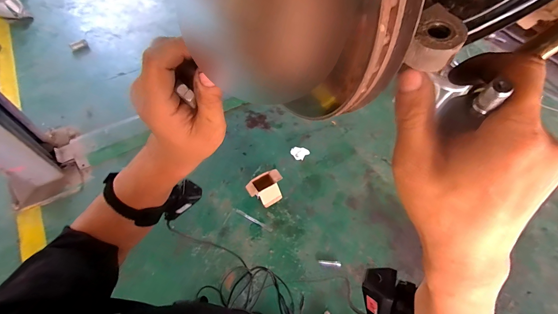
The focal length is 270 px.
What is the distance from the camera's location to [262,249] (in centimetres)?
149.3

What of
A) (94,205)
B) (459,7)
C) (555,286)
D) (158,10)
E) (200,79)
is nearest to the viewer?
(200,79)

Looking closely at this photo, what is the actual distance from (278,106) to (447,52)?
1.869m

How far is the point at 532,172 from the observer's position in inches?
6.04

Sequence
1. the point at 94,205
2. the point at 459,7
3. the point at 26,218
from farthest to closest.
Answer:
the point at 26,218 → the point at 94,205 → the point at 459,7

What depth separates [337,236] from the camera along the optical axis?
62.17 inches

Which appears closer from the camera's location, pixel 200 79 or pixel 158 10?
pixel 200 79

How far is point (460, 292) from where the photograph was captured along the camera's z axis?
0.184m

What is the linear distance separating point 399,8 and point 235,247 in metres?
1.480

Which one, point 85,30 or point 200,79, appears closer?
point 200,79

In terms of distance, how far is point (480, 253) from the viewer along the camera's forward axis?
0.571 ft

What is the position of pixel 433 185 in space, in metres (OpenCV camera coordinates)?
(0.096, 0.018, 0.174)

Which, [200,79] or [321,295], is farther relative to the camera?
[321,295]

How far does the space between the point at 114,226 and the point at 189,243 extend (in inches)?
47.42

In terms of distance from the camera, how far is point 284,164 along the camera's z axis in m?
1.775

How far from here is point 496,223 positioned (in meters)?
0.165

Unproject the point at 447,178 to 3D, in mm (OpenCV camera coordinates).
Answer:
(102, 13, 170)

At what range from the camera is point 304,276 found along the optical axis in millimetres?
1443

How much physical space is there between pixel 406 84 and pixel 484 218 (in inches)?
3.65

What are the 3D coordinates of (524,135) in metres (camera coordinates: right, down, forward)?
(0.129, -0.011, 0.150)

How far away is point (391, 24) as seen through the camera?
0.152m

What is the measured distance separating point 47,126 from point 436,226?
2.216m
